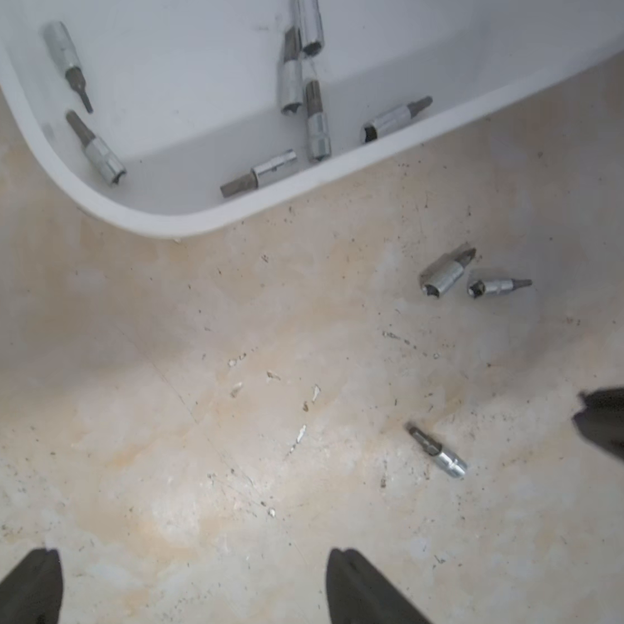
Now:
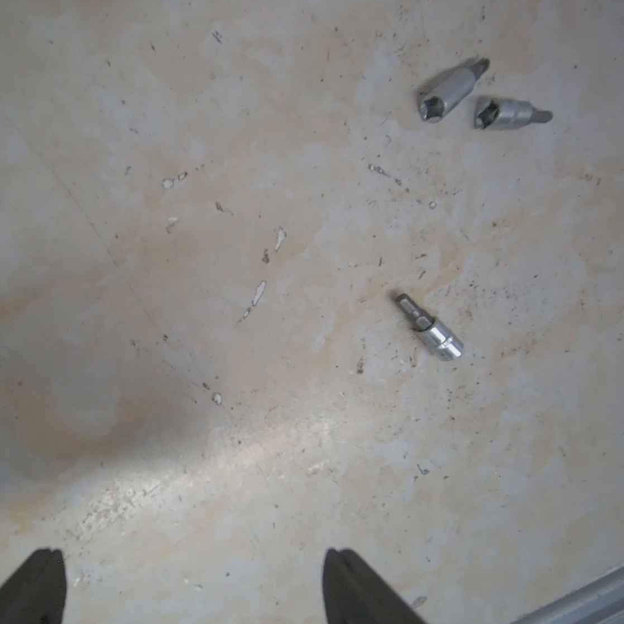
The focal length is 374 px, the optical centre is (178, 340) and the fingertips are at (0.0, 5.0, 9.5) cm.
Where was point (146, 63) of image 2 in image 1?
[215, 283]
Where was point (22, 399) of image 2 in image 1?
[132, 521]
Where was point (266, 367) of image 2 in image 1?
[308, 487]
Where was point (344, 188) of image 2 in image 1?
[364, 351]
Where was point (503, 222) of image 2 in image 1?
[497, 362]
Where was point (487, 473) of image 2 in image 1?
[497, 560]
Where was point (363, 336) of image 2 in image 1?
[385, 459]
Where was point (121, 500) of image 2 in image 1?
[202, 590]
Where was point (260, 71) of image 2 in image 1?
[297, 277]
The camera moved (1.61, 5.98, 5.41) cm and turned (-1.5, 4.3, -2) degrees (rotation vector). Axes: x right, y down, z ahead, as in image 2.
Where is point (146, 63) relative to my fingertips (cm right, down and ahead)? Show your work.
In image 1: (215, 283)
Lens distortion: small
Corrected for the turn = (215, 283) rotated by (1.5, -4.3, 2) degrees = (189, 274)
Parallax in y = 274 - 63 = 211 px
Pixels from centre = 274 - 340 = -66 px
Depth = (focal length * move down - pixels from centre * move ahead) / parallax = (374 * 5.98 - (-66) * 5.41) / 211 = (2236.52 - (-357.06)) / 211 = 2593.58 / 211 = 12.3 cm
Right of the camera ~ -1.0 cm
Down from the camera ~ -8.6 cm
From the fingertips = (right, down, depth) - fingertips = (-1.0, -8.6, 12.3) - (0.0, 5.0, 9.5) = (-1.0, -13.6, 2.8) cm
Between the fingers? no
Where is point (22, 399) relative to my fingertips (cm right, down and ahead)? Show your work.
In image 1: (132, 521)
Lens distortion: small, but non-square pixels can throw off triangulation
Estimated depth ~ 13.6 cm
Right of the camera = (x - centre x) * depth / focal length = (22 - 178) * 13.6 / 374 = -5.7 cm
Down from the camera = (y - centre y) * depth / focal length = (399 - 340) * 13.6 / 374 = 2.1 cm
From the fingertips = (right, down, depth) - fingertips = (-5.7, 2.1, 13.6) - (0.0, 5.0, 9.5) = (-5.7, -2.9, 4.1) cm
Between the fingers? no
